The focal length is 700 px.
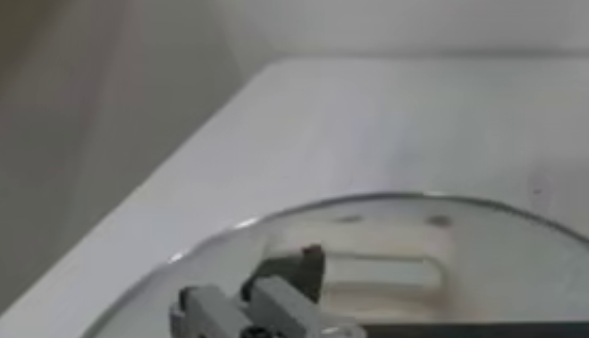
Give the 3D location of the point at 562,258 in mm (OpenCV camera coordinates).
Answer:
(144, 49, 364)

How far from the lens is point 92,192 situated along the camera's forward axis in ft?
2.918

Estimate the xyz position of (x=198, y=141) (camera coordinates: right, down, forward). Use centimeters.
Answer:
(-7.2, -2.3, 57.4)

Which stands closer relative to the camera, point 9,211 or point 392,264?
point 392,264

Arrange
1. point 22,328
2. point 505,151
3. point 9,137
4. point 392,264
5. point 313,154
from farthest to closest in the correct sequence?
point 9,137
point 313,154
point 505,151
point 22,328
point 392,264

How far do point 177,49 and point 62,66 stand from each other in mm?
138

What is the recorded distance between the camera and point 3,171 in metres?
0.908

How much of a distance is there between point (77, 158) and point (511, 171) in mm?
569

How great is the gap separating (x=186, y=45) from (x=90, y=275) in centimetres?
38.4

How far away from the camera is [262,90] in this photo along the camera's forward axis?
2.159ft

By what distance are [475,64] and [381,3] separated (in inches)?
4.42

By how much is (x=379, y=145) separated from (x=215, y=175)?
0.120 metres

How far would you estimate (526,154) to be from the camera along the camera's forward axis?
0.480 m

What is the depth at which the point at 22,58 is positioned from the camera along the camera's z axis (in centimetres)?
82.7

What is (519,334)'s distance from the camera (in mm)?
170

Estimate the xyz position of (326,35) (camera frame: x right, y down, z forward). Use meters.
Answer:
(0.033, -0.137, 0.712)

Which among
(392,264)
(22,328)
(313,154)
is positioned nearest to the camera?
(392,264)

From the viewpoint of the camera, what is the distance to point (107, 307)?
0.401m

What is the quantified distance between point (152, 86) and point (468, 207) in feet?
1.553

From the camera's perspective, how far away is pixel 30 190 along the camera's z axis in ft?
2.993

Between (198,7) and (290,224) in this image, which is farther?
(198,7)

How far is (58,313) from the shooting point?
1.323 ft

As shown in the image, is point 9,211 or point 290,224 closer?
point 290,224
